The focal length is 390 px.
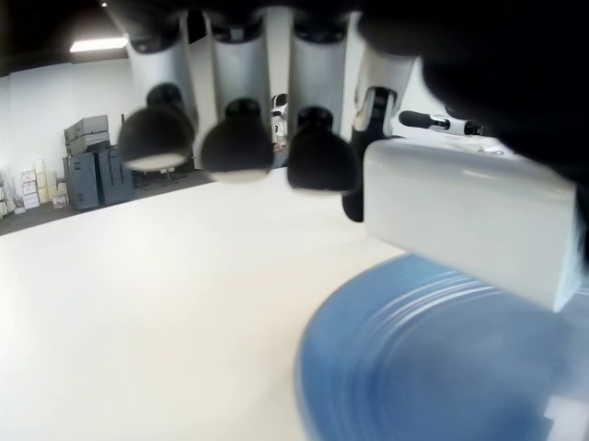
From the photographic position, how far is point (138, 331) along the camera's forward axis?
6.44 inches

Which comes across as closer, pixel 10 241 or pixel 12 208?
pixel 10 241

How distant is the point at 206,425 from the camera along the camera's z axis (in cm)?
10.1

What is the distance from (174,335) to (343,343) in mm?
82

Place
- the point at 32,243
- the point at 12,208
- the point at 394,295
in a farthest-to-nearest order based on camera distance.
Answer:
the point at 12,208 → the point at 32,243 → the point at 394,295

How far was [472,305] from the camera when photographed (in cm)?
14.6

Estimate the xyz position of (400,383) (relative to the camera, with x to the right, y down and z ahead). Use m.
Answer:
(0.032, 0.047, 0.105)

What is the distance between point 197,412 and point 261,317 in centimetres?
6.9

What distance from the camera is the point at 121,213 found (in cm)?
46.9

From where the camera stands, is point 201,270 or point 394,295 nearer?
point 394,295

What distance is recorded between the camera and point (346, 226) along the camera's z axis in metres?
0.320

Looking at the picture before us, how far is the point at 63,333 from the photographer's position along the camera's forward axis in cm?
15.8

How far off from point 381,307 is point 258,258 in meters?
0.132

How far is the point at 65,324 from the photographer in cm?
16.8

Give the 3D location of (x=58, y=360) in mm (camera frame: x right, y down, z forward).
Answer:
(-103, 58, 134)

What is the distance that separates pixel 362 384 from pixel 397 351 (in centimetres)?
2.4

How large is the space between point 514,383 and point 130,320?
17.1 cm

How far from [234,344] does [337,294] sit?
1.97 inches

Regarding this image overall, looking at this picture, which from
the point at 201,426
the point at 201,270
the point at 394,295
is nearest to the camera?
the point at 201,426

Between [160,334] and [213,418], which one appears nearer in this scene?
[213,418]

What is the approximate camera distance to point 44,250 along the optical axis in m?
0.315

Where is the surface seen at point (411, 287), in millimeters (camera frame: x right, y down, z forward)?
(48, 24, 150)

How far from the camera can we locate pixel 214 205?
1.518ft
